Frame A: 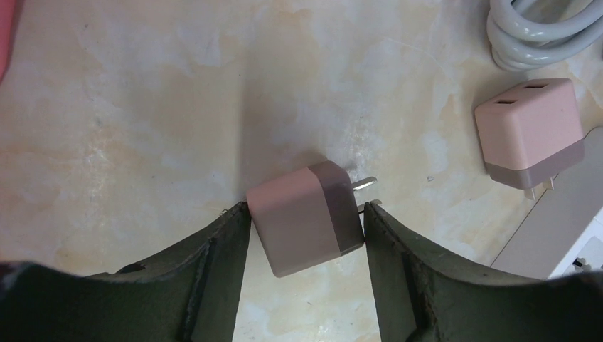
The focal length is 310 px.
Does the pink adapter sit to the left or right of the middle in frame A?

right

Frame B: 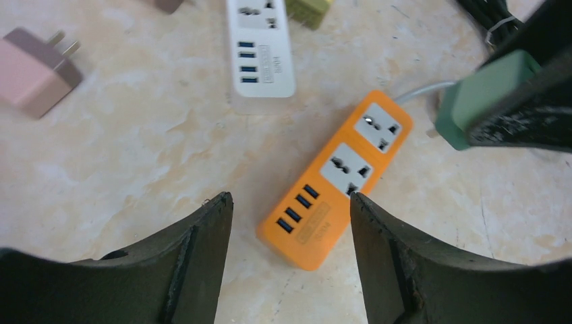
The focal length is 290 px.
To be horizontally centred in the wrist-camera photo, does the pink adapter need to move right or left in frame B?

right

